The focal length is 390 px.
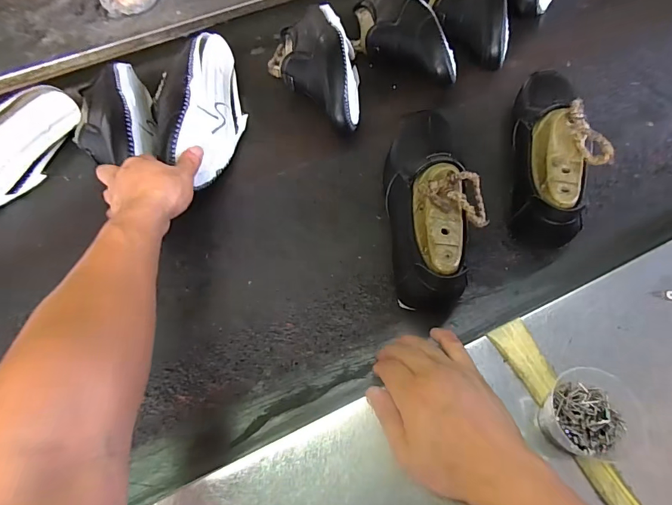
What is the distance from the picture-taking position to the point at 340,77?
0.505m

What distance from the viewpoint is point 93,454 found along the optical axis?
228 mm

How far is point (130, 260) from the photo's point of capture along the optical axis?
12.47 inches

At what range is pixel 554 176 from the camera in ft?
1.302

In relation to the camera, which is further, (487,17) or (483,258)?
(487,17)

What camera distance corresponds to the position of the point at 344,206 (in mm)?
499

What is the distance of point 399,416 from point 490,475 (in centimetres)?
7.1

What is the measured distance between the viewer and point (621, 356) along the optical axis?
34.6cm

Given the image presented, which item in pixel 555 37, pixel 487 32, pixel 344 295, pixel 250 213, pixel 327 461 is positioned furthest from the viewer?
pixel 555 37

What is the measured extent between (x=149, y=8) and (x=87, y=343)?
2.278 feet

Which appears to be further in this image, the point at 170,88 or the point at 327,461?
the point at 170,88

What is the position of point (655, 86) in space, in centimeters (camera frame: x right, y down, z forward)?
(46.4, -24.0, 56.4)

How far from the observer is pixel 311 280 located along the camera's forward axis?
442mm

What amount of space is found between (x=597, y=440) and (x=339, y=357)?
0.733 ft

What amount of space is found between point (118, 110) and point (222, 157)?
137 millimetres

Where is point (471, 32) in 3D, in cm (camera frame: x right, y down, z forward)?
(20.5, -33.4, 59.3)

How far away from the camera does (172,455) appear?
1.191 feet

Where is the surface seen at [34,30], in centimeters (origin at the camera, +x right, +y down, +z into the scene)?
(-54.0, -39.7, 70.5)

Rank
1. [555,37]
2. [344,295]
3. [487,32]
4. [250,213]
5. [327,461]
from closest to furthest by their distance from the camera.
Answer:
[327,461] → [344,295] → [250,213] → [487,32] → [555,37]

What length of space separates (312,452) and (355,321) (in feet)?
0.453

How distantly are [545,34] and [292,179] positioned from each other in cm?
51.8

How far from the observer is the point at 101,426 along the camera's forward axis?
0.239 metres
